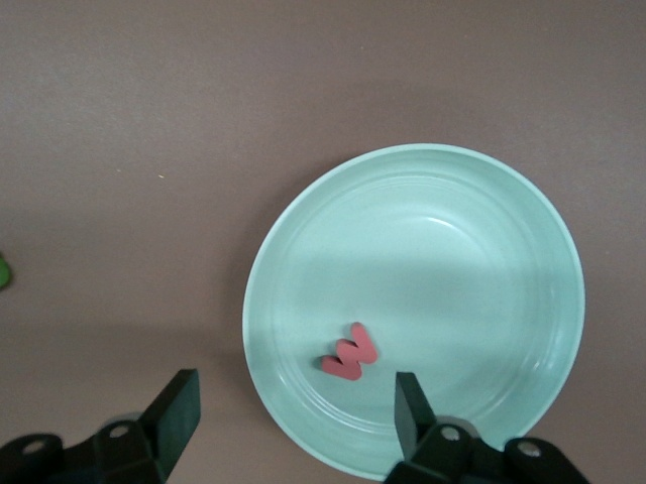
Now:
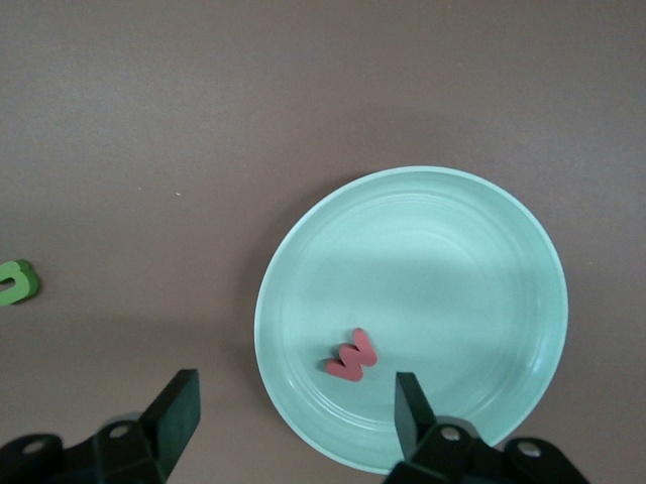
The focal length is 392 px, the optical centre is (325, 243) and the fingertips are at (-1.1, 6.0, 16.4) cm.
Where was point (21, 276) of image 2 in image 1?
out of view
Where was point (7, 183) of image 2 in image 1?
out of view
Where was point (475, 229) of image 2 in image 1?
[485, 216]
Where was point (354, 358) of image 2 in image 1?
[353, 355]
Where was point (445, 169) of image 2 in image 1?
[452, 148]
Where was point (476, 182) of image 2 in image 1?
[487, 162]
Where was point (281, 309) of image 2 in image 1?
[272, 300]
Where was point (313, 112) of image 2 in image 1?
[307, 87]
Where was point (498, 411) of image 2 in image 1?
[505, 415]
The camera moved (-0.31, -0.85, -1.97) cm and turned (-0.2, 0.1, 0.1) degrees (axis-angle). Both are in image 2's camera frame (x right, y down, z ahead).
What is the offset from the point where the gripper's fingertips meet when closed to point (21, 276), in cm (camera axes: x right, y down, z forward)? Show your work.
Match in image 1: out of view, so can't triangulate
Estimated depth ≈ 23.4 cm
Right of the camera ≈ -18.4 cm
Down from the camera ≈ 2.0 cm
From the fingertips = (right, down, depth) − fingertips = (-18.4, 2.0, 23.4) − (-1.1, 6.0, 16.4) = (-17.3, -4.0, 7.0) cm
Between the fingers? no
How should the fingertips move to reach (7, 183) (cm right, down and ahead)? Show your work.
Match in image 1: out of view, so can't triangulate
Estimated depth ≈ 23.3 cm
Right of the camera ≈ -19.1 cm
Down from the camera ≈ -3.7 cm
From the fingertips = (right, down, depth) − fingertips = (-19.1, -3.7, 23.3) − (-1.1, 6.0, 16.4) = (-18.0, -9.7, 6.9) cm
Between the fingers? no
